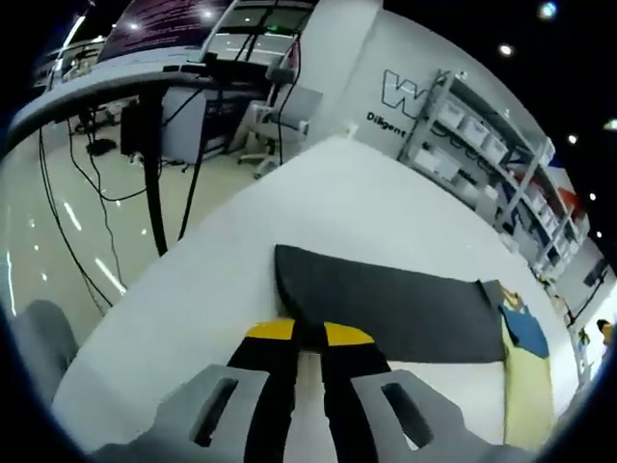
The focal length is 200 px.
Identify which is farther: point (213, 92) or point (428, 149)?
point (428, 149)

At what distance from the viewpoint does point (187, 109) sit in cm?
132.7

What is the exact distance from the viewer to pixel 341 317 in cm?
14.2

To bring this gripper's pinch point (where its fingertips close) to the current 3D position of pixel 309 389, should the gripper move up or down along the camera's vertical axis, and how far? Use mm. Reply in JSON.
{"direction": "down", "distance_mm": 46}

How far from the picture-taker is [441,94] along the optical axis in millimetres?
1345

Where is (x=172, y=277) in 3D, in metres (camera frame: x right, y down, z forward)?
(-0.102, 0.033, 0.120)

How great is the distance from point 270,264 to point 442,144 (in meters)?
2.809

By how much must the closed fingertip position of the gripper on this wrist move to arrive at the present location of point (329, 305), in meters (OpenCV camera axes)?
(0.015, 0.006, 0.023)

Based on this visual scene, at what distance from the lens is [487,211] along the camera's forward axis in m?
1.668

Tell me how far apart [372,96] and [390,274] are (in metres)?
2.564

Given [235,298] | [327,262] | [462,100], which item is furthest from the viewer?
[462,100]

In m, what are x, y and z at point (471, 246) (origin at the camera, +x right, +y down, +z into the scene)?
(0.415, 0.040, 0.413)

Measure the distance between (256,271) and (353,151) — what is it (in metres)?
0.599

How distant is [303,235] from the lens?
0.211 meters

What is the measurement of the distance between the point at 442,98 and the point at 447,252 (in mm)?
1947

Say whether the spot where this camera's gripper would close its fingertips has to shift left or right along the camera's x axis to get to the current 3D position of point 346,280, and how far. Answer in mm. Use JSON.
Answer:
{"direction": "right", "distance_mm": 33}

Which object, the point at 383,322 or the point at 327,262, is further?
the point at 327,262

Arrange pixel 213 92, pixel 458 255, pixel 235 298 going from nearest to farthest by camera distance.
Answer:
pixel 235 298
pixel 458 255
pixel 213 92

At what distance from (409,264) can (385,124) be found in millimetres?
2497

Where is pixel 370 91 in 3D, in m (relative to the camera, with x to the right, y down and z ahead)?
(0.708, -1.699, 1.996)

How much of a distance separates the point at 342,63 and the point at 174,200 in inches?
86.19

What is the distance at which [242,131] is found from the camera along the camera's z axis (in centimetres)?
209.3

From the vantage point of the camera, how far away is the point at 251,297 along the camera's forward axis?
0.449 feet

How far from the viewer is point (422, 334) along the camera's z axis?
0.501 feet

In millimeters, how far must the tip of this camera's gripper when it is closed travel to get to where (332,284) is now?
47

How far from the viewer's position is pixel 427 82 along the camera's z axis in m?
1.725

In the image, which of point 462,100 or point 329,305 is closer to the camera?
point 329,305
